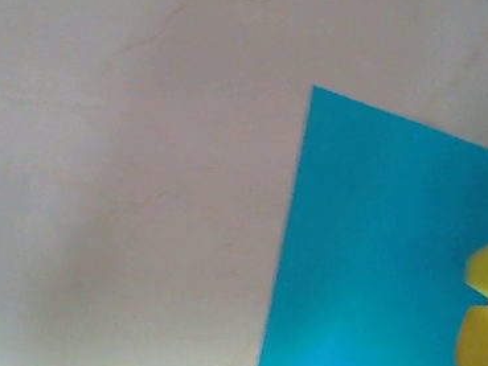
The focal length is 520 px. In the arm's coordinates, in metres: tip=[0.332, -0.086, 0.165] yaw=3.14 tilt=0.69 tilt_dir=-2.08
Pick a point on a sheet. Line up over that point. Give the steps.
Sheet: pixel (385, 288)
Going straight down, the gripper lands at: (72, 265)
Gap right in the image ~ 0.171 m
Gap up in the image ~ -0.020 m
Image right, in the arm's axes = (cos(yaw), sin(yaw)) = (cos(3.14), sin(3.14)) = (-1.000, 0.002)
Image up, in the arm's axes = (-sin(yaw), cos(yaw)) = (-0.002, -1.000)
Move = gap right * image right + gap up * image up = 0.171 * (-1.000, 0.002) + (-0.020) * (-0.002, -1.000) = (-0.171, 0.020) m
Target = tip + move = (0.332, -0.086) + (-0.171, 0.020) = (0.161, -0.066) m
Distance to move = sqrt((-0.171)**2 + 0.020**2) = 0.172 m
Already lined up (within 0.02 m)? 0.172 >= 0.02, so no
